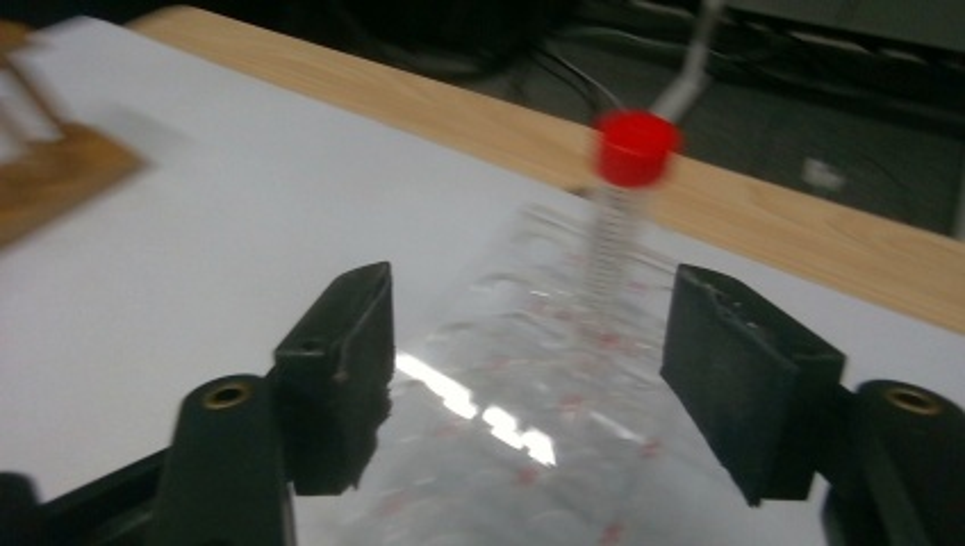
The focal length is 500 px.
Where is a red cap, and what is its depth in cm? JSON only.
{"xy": [638, 137], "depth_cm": 12.4}
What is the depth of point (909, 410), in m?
0.062
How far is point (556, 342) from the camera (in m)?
0.229
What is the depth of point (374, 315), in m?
0.081
